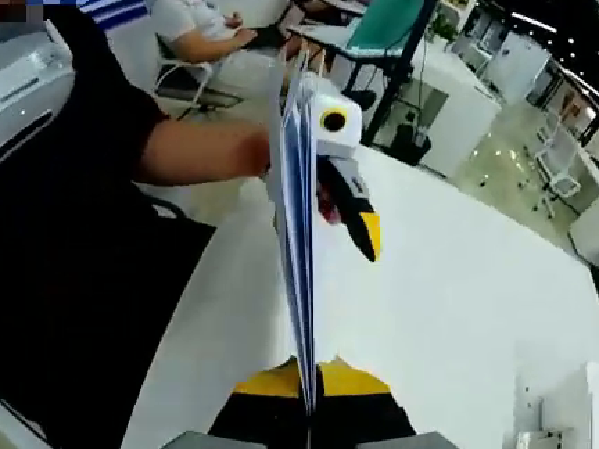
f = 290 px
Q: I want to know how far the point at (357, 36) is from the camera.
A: approx. 650 millimetres
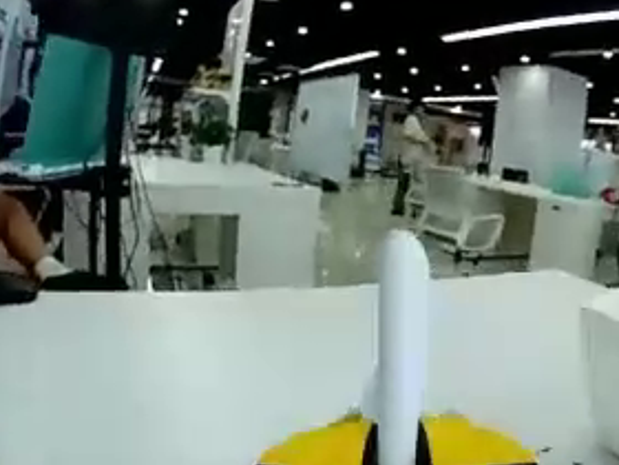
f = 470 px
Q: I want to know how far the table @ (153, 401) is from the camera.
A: approx. 390 millimetres
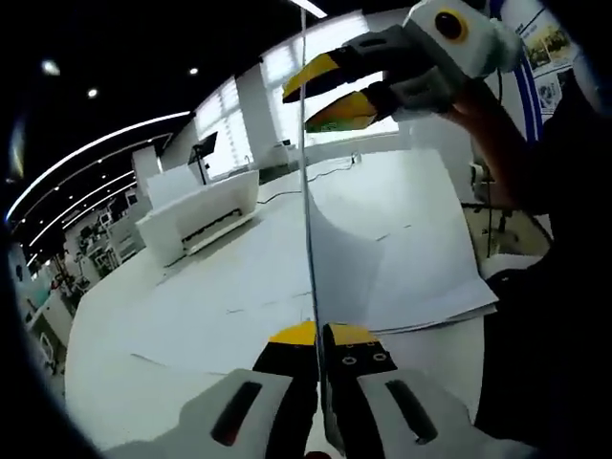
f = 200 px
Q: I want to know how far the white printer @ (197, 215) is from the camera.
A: approx. 506 millimetres
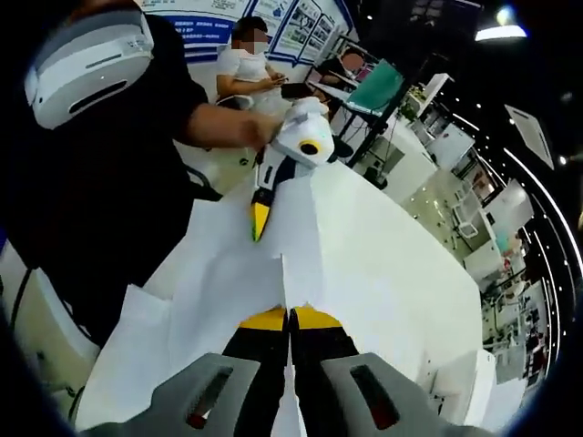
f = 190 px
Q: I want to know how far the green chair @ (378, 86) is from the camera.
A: approx. 573 millimetres
